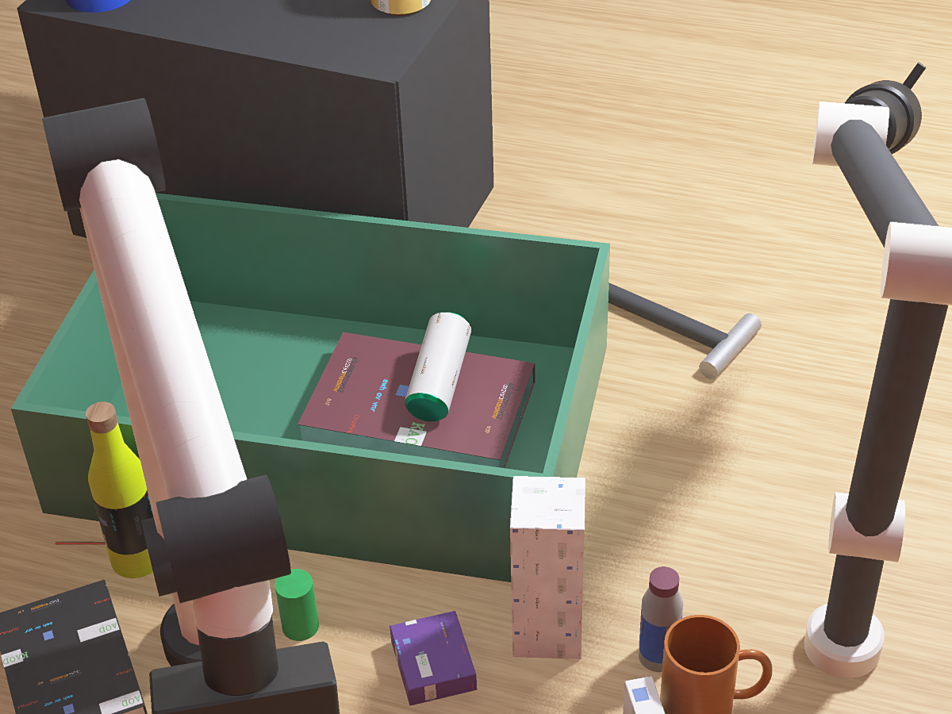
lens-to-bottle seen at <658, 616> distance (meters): 1.66
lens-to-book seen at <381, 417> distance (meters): 1.96
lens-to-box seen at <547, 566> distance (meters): 1.64
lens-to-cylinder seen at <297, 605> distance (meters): 1.72
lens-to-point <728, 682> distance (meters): 1.61
